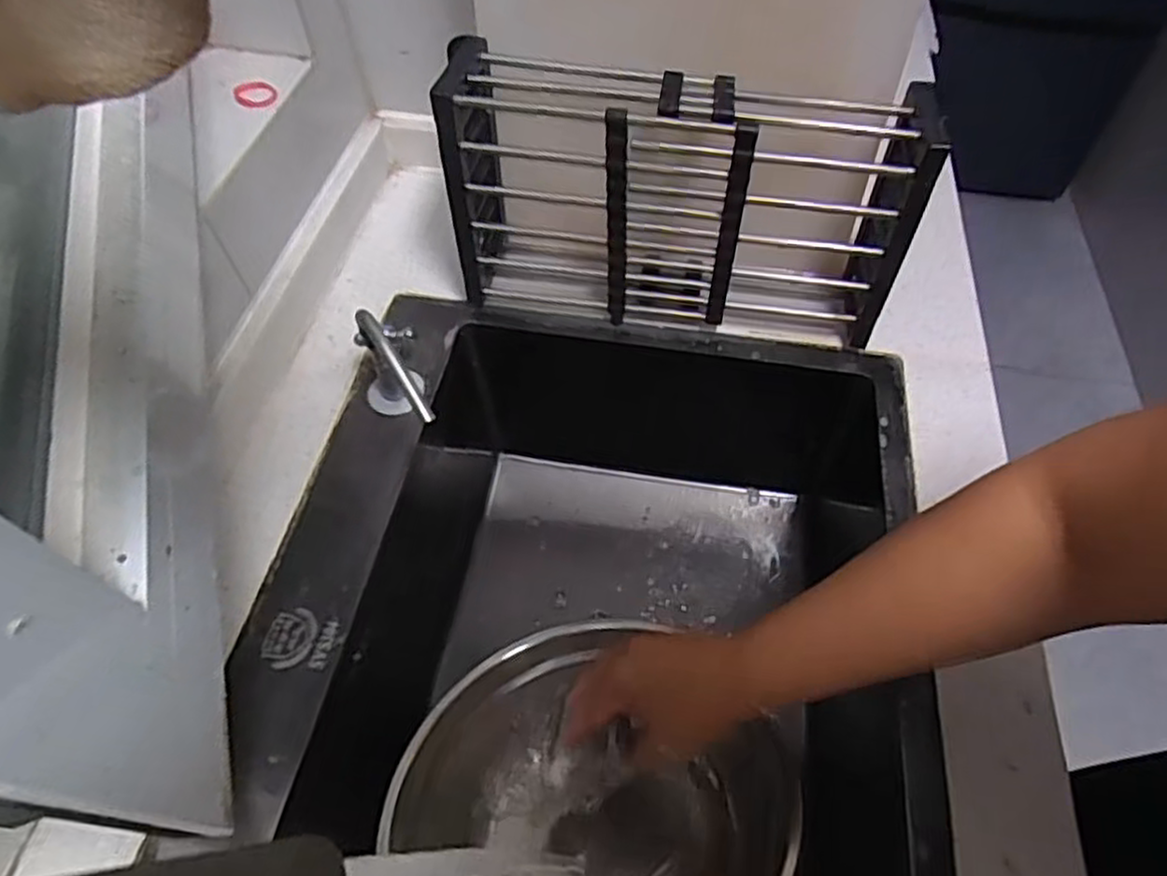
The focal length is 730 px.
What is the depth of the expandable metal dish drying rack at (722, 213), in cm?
58.8
